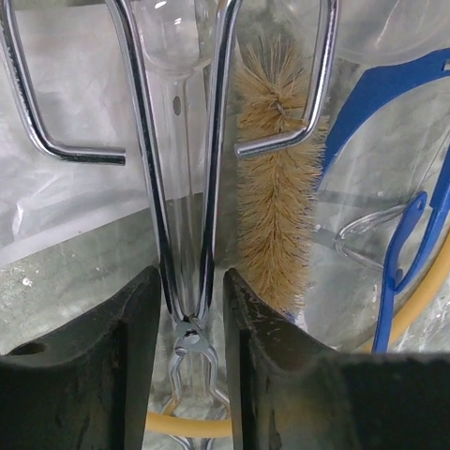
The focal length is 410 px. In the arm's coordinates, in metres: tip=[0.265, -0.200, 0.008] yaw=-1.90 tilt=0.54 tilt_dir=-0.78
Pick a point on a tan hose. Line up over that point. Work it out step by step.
Tan hose: at (162, 424)
Where the gripper would land: (189, 271)
Error right in the picture ≈ -0.012 m
Error up in the picture ≈ -0.076 m
Picture right, in the arm's axes = (cos(yaw), sin(yaw)) = (cos(-1.90), sin(-1.90)) = (-0.323, -0.946)
Picture up, in the arm's axes = (-sin(yaw), cos(yaw)) = (0.946, -0.323)
Move = error right * picture right + error up * picture up = -0.012 * (-0.323, -0.946) + (-0.076) * (0.946, -0.323) = (-0.068, 0.036) m
New position = tip + move = (0.265, -0.200) + (-0.068, 0.036) = (0.197, -0.164) m
Distance to move = sqrt((-0.068)^2 + 0.036^2) = 0.077 m
Lined up before moving (within 0.02 m)? 0.077 >= 0.02, so no
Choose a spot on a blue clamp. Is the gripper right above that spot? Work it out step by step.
Blue clamp: at (385, 82)
Where the gripper would land: (189, 271)
Error right in the picture ≈ 0.059 m
Error up in the picture ≈ 0.068 m
Picture right, in the arm's axes = (cos(yaw), sin(yaw)) = (cos(-1.90), sin(-1.90)) = (-0.323, -0.946)
Picture up, in the arm's axes = (-sin(yaw), cos(yaw)) = (0.946, -0.323)
Move = error right * picture right + error up * picture up = 0.059 * (-0.323, -0.946) + 0.068 * (0.946, -0.323) = (0.045, -0.078) m
New position = tip + move = (0.265, -0.200) + (0.045, -0.078) = (0.310, -0.278) m
Distance to move = sqrt(0.045^2 + (-0.078)^2) = 0.090 m
Lined up (within 0.02 m)? 0.090 >= 0.02, so no
